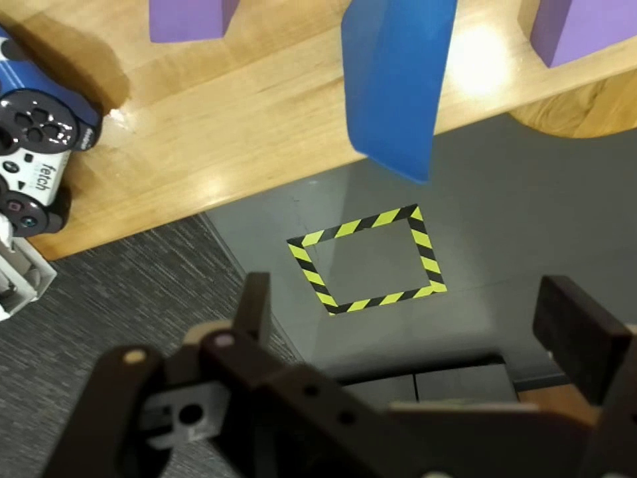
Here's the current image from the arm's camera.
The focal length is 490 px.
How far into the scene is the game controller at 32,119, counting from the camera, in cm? It's roughly 30.0 cm from the lens.
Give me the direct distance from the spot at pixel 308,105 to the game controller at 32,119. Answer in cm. Around 17.5 cm, point to point.
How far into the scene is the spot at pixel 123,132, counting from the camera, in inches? The spot at pixel 123,132 sits about 14.0 in away.
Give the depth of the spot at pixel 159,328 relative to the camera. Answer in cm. Approximately 212.8 cm.
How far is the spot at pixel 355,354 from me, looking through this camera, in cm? Depth: 224.2 cm.
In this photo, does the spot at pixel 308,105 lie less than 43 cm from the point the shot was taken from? Yes.
